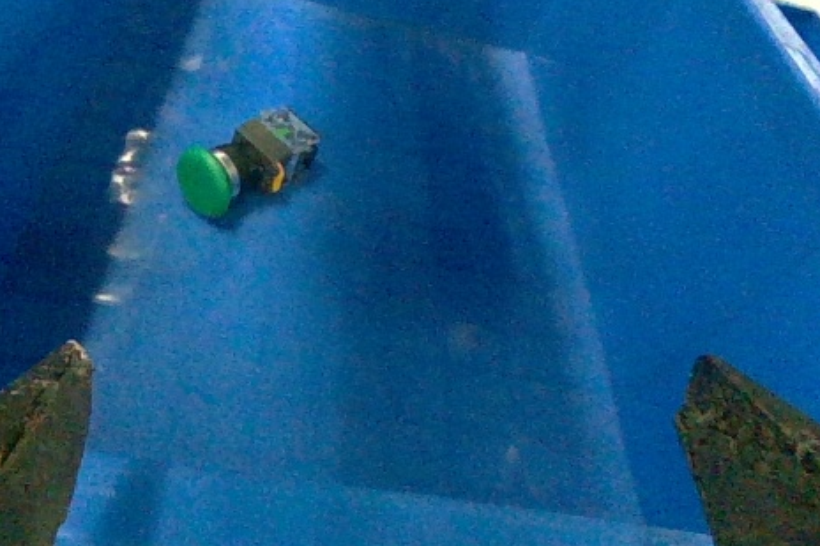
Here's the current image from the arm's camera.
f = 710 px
Please estimate how far the green button at (241, 166) lies ahead of the gripper tips along its pointing axis.
Answer:
Roughly 10.2 in.
Is the green button at (241, 166) left or right of the gripper, and by how much?
Answer:
2.2 in left, roughly.
